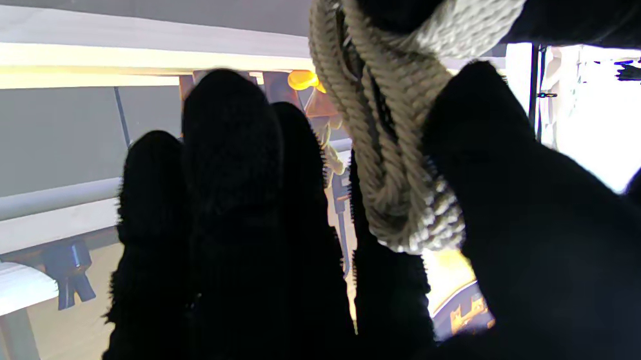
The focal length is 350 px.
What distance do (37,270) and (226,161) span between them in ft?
1.014

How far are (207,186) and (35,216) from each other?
0.299 m

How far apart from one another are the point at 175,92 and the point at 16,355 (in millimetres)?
275

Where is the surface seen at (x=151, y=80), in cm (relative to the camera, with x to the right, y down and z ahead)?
(-17.4, -10.3, 35.6)

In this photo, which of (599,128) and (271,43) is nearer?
(271,43)

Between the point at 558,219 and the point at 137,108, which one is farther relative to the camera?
the point at 137,108

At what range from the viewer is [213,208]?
78 mm

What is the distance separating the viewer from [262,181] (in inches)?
3.09

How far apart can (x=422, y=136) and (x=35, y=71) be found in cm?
34.3

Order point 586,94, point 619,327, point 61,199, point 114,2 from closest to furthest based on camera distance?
1. point 619,327
2. point 61,199
3. point 114,2
4. point 586,94

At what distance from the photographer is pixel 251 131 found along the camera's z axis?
0.251 feet

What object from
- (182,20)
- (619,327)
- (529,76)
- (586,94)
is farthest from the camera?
(586,94)

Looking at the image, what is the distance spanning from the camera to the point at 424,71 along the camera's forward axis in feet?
0.301

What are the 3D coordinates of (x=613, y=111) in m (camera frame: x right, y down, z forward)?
(2.453, -0.573, 3.057)

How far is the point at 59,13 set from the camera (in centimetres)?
30.3

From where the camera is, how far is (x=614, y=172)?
324.0 centimetres

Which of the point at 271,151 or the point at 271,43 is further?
the point at 271,43

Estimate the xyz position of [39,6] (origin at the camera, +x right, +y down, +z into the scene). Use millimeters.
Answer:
(-243, -151, 293)

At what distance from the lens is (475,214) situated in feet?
0.226

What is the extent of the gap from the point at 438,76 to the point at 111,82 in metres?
0.338

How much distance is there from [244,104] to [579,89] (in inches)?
150.38

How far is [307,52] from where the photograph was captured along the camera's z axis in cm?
51.2

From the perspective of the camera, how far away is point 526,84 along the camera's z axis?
3.715 ft
